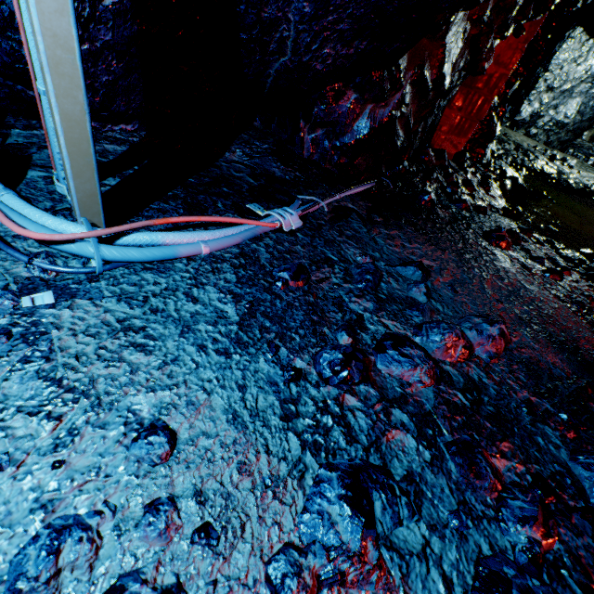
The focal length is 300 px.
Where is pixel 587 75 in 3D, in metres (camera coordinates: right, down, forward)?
(9.12, -6.93, 9.30)

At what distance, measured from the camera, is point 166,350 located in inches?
46.9

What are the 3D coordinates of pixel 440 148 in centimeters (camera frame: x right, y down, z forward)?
(228, -237, 472)

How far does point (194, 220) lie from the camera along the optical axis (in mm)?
1719

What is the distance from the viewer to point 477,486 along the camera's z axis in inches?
45.7

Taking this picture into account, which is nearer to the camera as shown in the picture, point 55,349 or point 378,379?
point 55,349

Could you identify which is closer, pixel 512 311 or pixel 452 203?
pixel 512 311

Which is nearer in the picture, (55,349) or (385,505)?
(385,505)

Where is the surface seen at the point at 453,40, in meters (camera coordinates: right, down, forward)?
(1.41, -2.32, 2.68)

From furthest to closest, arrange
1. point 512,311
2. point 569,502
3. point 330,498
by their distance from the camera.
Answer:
point 512,311
point 569,502
point 330,498

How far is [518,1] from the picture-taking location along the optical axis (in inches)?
108

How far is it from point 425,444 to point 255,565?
78 cm

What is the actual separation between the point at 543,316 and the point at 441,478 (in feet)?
6.05

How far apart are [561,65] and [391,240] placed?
11765 mm

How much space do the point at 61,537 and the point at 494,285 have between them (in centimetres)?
289

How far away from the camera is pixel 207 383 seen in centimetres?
114

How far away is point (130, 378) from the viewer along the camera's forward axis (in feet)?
3.54

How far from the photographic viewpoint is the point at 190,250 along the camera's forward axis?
5.20ft

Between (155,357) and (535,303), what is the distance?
2.78m

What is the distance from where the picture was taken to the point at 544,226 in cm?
464

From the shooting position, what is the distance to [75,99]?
43.2 inches

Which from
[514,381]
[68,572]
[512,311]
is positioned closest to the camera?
[68,572]

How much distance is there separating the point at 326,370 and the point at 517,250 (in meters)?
3.09
